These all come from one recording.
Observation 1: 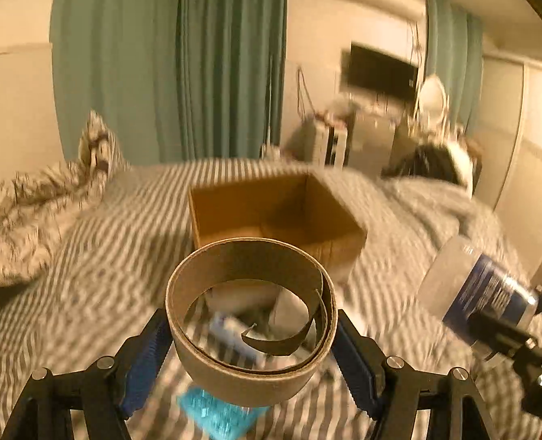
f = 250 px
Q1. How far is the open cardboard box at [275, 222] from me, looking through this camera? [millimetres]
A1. about 467 mm

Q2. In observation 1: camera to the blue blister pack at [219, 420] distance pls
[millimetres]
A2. about 167 mm

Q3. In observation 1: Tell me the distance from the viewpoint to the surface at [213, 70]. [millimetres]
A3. about 1850 mm

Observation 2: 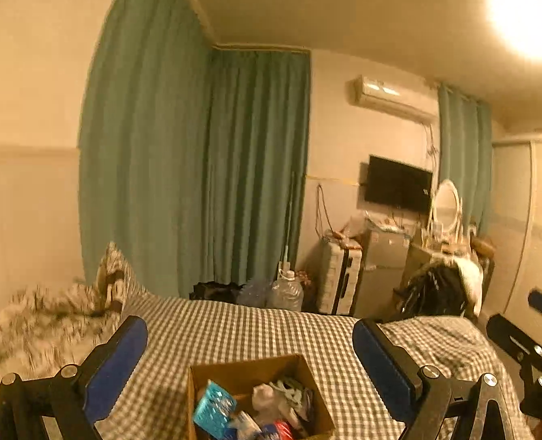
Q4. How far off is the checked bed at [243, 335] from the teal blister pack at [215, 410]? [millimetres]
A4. about 286 mm

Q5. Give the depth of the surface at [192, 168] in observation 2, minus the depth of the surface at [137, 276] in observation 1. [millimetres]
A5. 1557 mm

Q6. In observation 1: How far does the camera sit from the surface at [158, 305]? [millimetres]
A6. about 289 mm

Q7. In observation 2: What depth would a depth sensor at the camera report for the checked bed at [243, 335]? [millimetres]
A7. about 597 mm

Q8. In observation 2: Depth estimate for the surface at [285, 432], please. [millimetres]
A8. about 283 mm

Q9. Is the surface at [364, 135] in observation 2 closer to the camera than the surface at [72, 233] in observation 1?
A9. no

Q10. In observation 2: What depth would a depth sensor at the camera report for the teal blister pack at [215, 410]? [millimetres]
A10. about 312 mm

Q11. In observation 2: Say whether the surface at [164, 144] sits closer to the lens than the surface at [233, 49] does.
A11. yes

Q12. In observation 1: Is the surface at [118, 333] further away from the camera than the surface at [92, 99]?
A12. no

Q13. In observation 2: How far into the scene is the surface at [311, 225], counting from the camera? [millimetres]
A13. about 2228 mm

